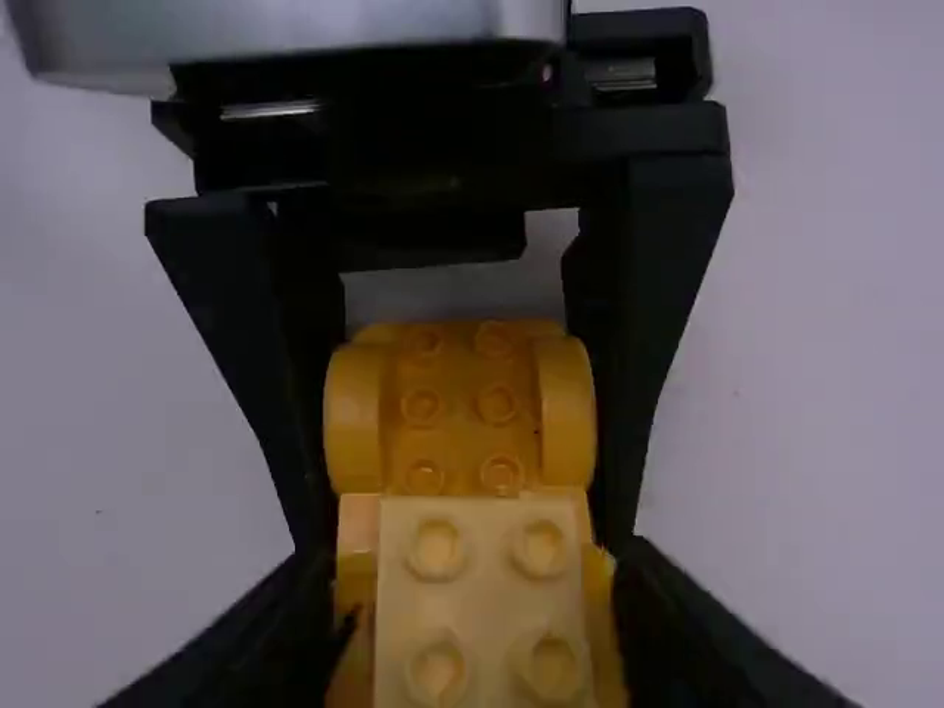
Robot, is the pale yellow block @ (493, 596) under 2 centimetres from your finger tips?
yes

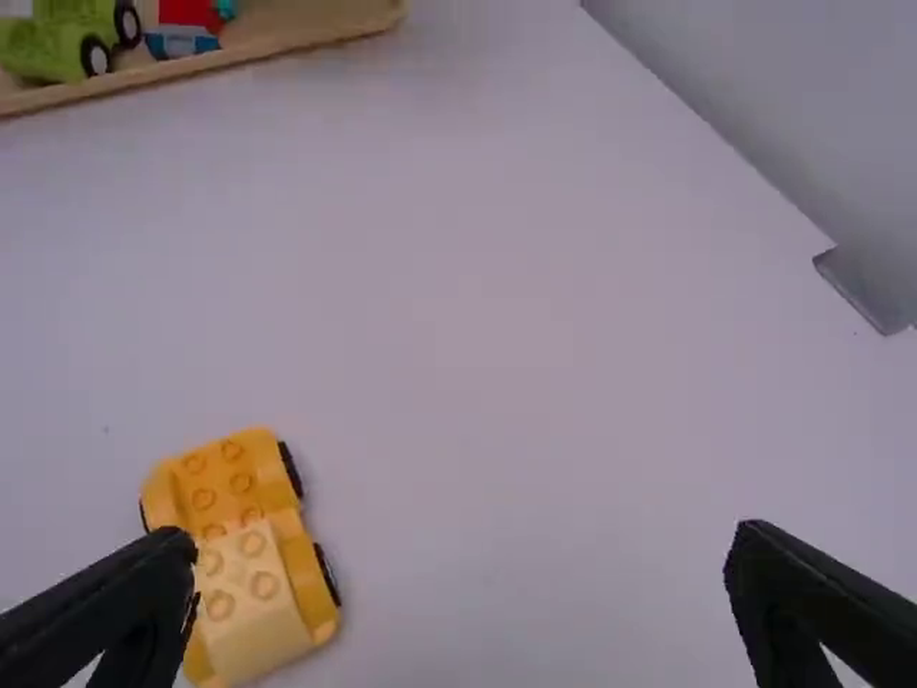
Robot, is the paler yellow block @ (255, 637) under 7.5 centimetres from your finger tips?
no

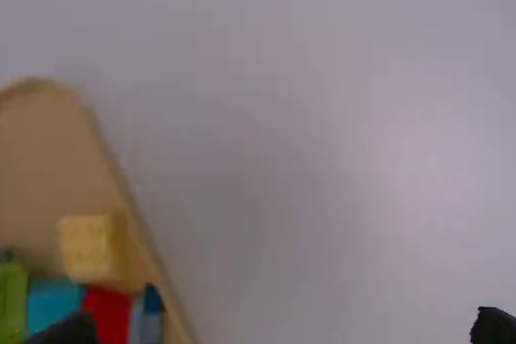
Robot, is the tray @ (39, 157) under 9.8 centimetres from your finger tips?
no

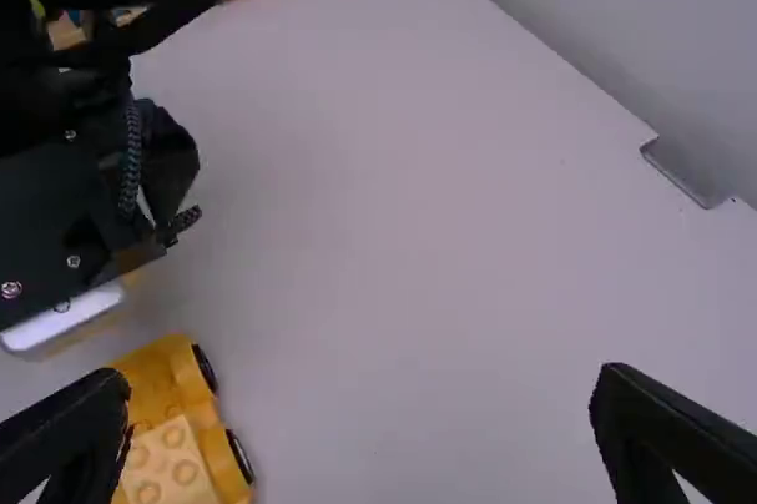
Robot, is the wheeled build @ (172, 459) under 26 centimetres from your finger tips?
yes

